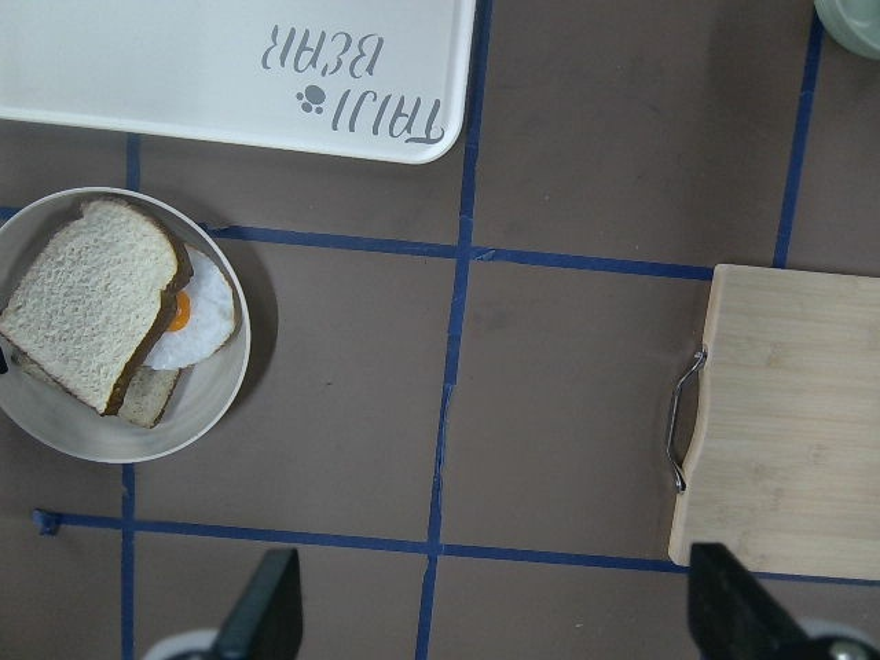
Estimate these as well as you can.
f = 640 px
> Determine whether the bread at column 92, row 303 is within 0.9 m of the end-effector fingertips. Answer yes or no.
Yes.
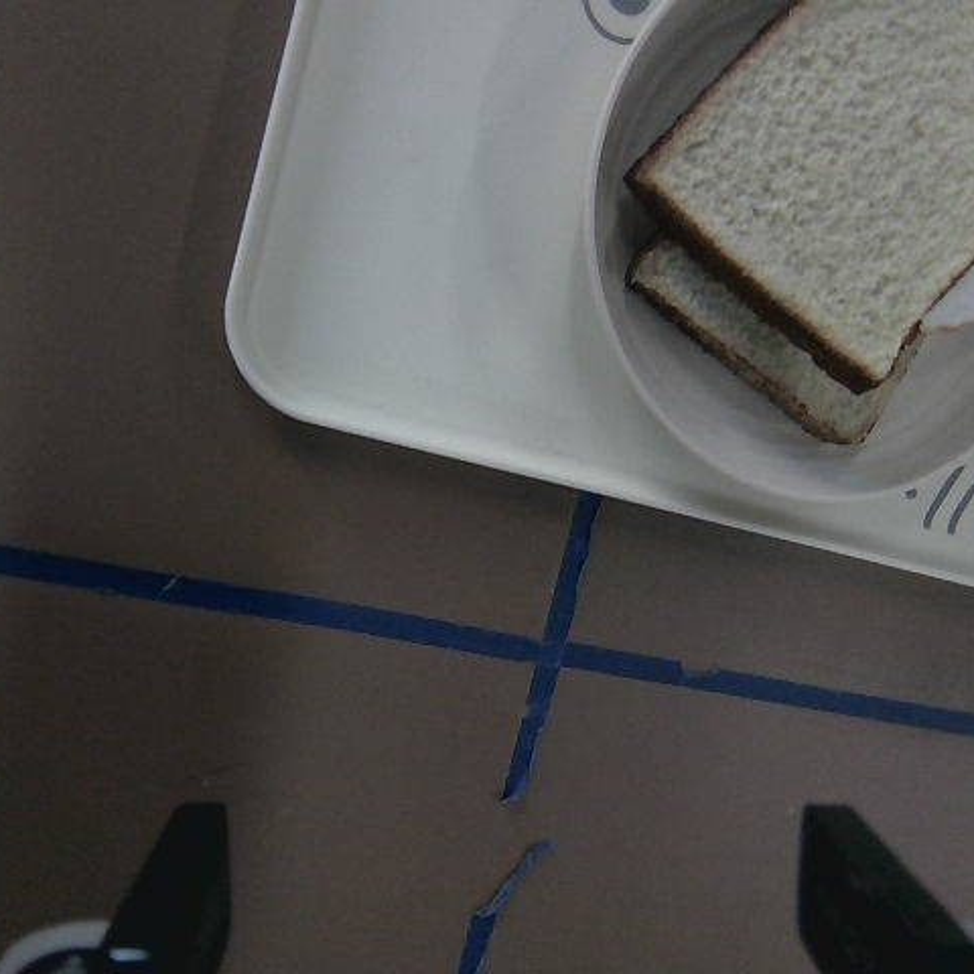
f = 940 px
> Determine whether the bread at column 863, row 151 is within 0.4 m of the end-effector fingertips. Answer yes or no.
Yes.
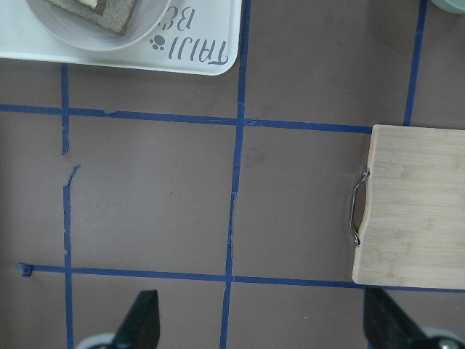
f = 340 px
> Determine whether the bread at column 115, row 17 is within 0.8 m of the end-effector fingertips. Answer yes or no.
Yes.
